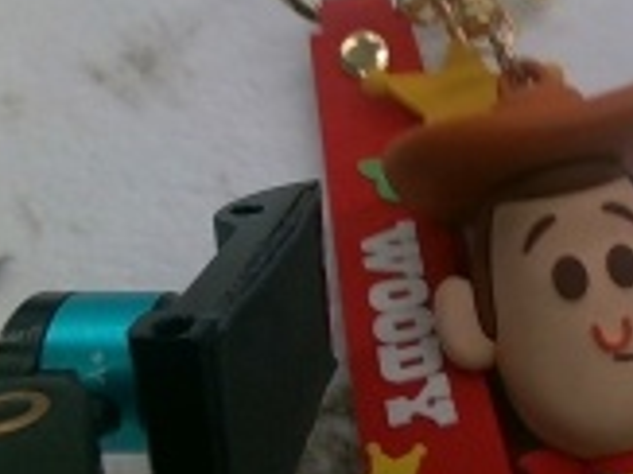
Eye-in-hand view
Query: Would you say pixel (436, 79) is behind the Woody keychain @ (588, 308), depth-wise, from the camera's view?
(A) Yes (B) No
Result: (A) Yes
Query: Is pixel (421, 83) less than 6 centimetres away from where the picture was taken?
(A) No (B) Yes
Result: (A) No
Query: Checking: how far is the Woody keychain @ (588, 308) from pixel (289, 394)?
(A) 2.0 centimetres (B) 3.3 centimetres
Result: (B) 3.3 centimetres
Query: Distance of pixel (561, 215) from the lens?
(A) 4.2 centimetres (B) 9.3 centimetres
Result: (B) 9.3 centimetres
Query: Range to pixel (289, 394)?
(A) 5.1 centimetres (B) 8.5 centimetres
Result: (B) 8.5 centimetres
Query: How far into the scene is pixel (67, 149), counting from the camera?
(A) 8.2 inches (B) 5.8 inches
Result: (B) 5.8 inches
